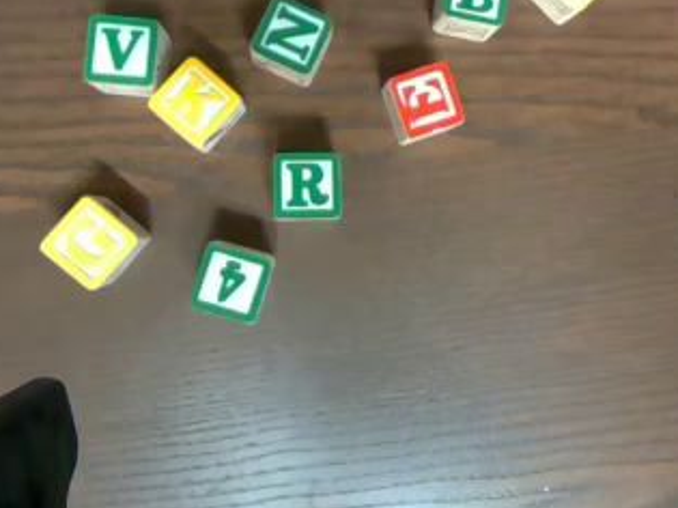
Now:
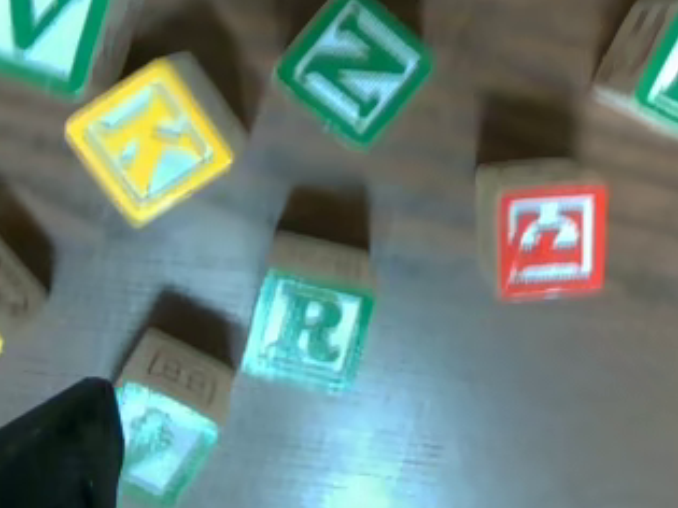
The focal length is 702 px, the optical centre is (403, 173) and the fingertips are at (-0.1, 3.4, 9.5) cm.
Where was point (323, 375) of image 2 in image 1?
[323, 214]
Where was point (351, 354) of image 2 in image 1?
[335, 196]
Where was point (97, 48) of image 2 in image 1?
[157, 61]
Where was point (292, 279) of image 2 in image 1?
[289, 160]
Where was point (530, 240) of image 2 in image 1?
[414, 102]
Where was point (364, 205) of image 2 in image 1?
[323, 129]
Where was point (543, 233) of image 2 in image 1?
[420, 96]
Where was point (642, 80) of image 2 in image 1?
[445, 3]
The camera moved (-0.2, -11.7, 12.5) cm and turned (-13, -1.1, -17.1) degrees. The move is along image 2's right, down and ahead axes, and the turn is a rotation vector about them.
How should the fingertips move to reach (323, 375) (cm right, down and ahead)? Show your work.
Match in image 1: (323, 214)
Lens distortion: small
Without the rotation = (323, 214) rotated by (13, 1.1, 17.1) degrees = (351, 32)
Disparity in y = 32 - 375 = -343 px
Pixels from centre = 32 - 173 = -141 px
Depth = (focal length · move down - pixels from centre · move ahead) / disparity = (702 · (-11.7) - (-141) · 12.5) / (-343) = (-8213.4 - (-1762.5)) / (-343) = -6450.9 / (-343) = 18.8 cm
Right of the camera = (x - centre x) · depth / focal length = (323 - 403) · 18.8 / 702 = -2.1 cm
Down from the camera = (y - centre y) · depth / focal length = (375 - 173) · 18.8 / 702 = 5.4 cm
From the fingertips = (right, down, depth) - fingertips = (-2.1, 5.4, 18.8) - (-0.1, 3.4, 9.5) = (-2.0, 2.0, 9.3) cm
Is that point where the fingertips would close? no
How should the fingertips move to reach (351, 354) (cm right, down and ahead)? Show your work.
Match in image 1: (335, 196)
Lens distortion: small
Without the rotation = (335, 196) rotated by (13, 1.1, 17.1) degrees = (367, 18)
Disparity in y = 18 - 354 = -336 px
Pixels from centre = 18 - 173 = -155 px
Depth = (focal length · move down - pixels from centre · move ahead) / disparity = (702 · (-11.7) - (-155) · 12.5) / (-336) = (-8213.4 - (-1937.5)) / (-336) = -6275.9 / (-336) = 18.7 cm
Right of the camera = (x - centre x) · depth / focal length = (351 - 403) · 18.7 / 702 = -1.4 cm
Down from the camera = (y - centre y) · depth / focal length = (354 - 173) · 18.7 / 702 = 4.8 cm
From the fingertips = (right, down, depth) - fingertips = (-1.4, 4.8, 18.7) - (-0.1, 3.4, 9.5) = (-1.3, 1.4, 9.2) cm
Is that point where the fingertips would close? no
